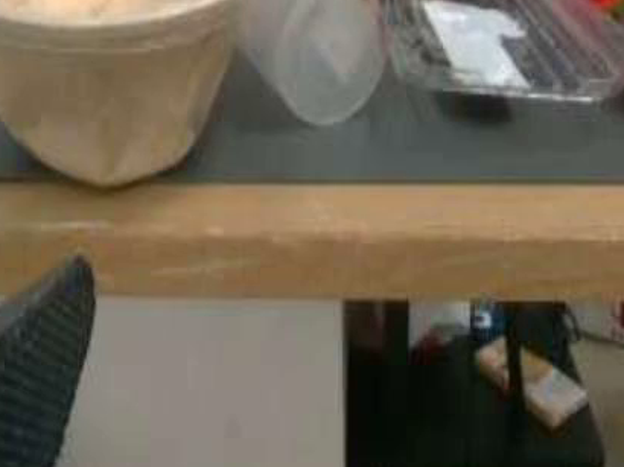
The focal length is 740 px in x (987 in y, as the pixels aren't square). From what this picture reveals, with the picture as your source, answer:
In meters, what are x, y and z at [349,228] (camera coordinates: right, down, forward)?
(0.014, -0.001, 0.269)

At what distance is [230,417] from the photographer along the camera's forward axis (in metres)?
1.104

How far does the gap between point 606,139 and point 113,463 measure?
3.189 feet

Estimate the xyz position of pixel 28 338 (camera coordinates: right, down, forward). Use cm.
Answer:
(-3.6, 1.0, 9.6)

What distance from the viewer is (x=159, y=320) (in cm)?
105.7

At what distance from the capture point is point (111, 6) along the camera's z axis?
38.1cm

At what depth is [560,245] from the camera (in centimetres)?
26.1

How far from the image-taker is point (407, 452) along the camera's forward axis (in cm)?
118.6

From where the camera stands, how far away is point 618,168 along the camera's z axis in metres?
0.298

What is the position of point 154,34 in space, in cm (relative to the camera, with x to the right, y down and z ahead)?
(-5.0, -4.8, 23.7)

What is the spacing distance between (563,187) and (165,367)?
2.833ft

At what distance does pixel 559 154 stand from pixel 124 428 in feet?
3.044

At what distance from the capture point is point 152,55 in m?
0.250

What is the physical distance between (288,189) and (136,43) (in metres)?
0.082

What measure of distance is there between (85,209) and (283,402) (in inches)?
32.58

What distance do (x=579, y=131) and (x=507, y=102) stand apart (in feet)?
0.128

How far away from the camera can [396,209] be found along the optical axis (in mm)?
280

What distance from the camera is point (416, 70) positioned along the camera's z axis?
1.018ft
